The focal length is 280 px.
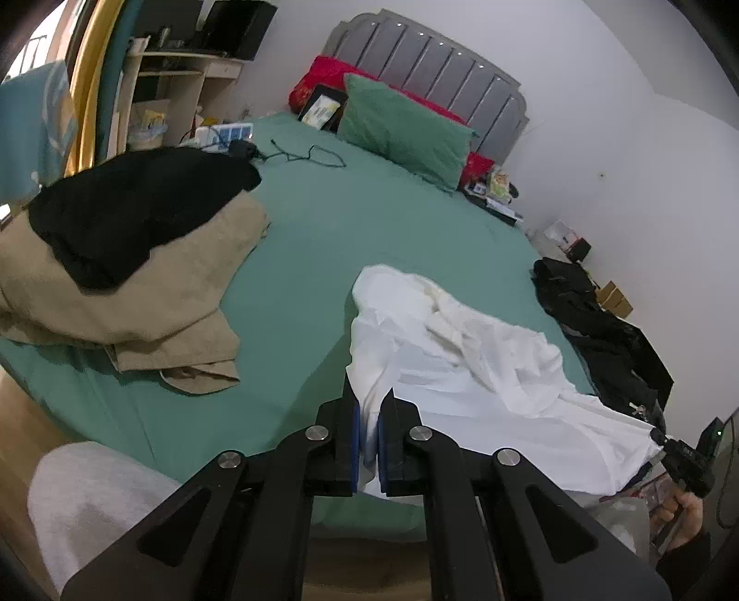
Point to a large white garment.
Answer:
(462,361)

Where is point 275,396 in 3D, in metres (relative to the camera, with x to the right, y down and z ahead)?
(-0.083, 0.085, 0.245)

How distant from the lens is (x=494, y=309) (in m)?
0.554

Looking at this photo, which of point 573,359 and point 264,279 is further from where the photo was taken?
point 573,359

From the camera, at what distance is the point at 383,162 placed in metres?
1.112

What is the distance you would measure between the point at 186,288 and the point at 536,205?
2502mm

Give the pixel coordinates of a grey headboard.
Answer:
[430, 60]

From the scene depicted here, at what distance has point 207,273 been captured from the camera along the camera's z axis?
25.6 centimetres

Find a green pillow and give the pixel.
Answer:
[402, 125]

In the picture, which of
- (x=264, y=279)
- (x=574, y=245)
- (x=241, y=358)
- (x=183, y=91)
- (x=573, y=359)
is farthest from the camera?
(x=574, y=245)

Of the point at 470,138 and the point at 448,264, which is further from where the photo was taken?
the point at 470,138

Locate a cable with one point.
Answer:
(305, 155)

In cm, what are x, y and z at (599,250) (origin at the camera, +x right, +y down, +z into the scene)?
(204.5, -47.2, 185.7)

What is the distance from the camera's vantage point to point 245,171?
0.357 meters

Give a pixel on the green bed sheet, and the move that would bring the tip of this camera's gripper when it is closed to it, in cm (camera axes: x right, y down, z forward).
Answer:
(324,241), offset (-6.9, -13.8, 32.8)

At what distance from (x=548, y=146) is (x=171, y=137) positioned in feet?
8.653

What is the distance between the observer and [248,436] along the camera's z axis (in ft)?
0.669

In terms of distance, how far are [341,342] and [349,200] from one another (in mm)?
422

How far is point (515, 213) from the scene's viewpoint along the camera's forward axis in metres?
1.353

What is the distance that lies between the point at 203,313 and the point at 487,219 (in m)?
1.261

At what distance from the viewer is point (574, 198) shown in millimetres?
1884

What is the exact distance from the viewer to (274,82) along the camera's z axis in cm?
139.6
